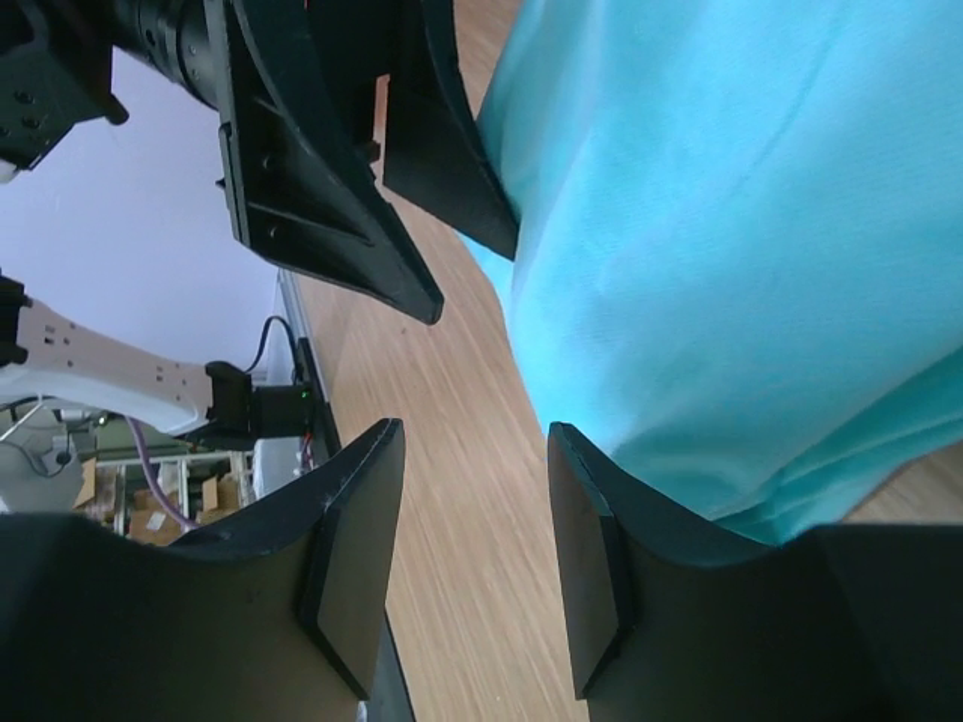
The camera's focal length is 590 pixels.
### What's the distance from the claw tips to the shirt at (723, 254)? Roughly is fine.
8 cm

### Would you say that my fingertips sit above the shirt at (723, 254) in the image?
no

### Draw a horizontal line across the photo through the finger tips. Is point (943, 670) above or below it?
below

